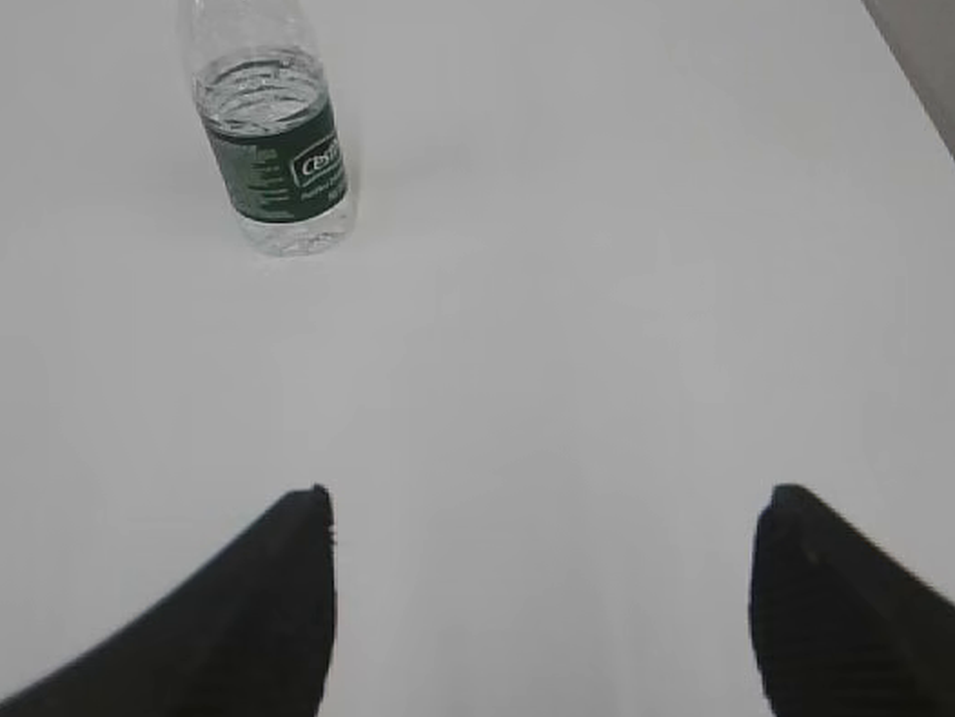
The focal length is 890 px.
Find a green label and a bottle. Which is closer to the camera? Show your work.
Green label: at (284, 176), depth ≈ 41.9 cm
Bottle: at (244, 31), depth ≈ 37.8 cm
Comparison: 37.8 < 41.9
Closer: bottle
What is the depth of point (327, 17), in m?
0.599
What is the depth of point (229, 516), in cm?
37.1
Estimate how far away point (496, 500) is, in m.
0.374
